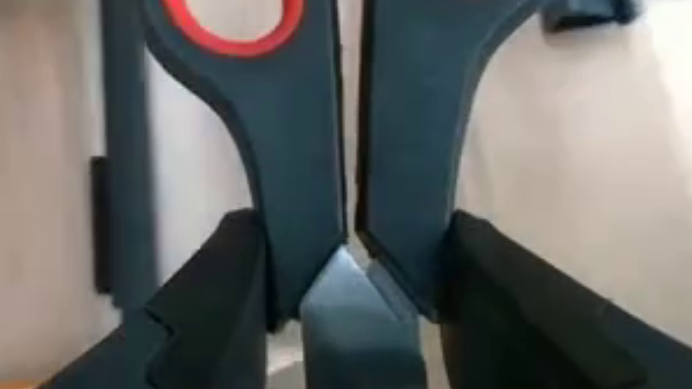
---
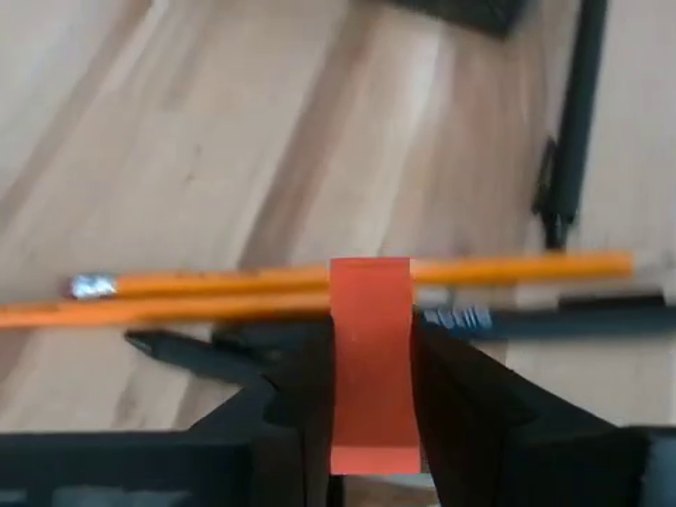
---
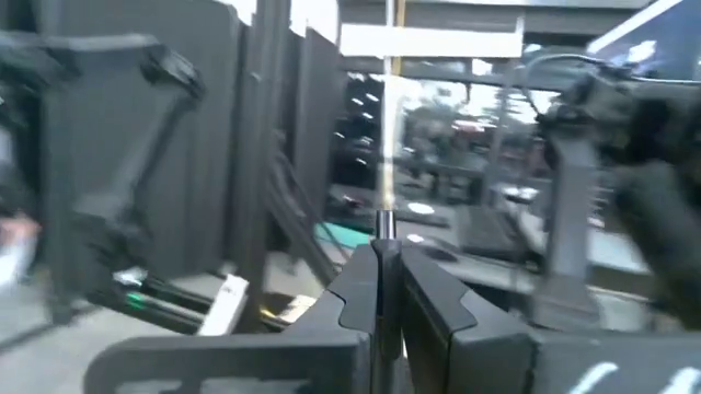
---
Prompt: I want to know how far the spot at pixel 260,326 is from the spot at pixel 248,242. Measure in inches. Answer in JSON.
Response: {"answer_in": 4.6}

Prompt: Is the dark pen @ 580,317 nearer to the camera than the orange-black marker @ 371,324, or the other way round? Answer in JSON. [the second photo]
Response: {"answer": "orange-black marker"}

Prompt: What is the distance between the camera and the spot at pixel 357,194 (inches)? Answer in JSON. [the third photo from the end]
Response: {"answer_in": 3.9}

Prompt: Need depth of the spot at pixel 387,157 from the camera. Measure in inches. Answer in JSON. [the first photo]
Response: {"answer_in": 3.8}

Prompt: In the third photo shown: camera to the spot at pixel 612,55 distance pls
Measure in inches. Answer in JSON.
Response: {"answer_in": 34.6}

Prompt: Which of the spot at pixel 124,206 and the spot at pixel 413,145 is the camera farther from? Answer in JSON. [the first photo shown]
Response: {"answer": "spot at pixel 124,206"}

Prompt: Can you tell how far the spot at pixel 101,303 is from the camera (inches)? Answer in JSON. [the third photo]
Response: {"answer_in": 20.8}

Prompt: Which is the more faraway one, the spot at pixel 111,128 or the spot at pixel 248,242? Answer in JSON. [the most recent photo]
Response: {"answer": "spot at pixel 111,128"}

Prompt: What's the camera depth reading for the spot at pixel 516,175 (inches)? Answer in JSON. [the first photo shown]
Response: {"answer_in": 6.8}

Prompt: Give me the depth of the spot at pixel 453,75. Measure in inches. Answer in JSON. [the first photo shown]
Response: {"answer_in": 3.9}

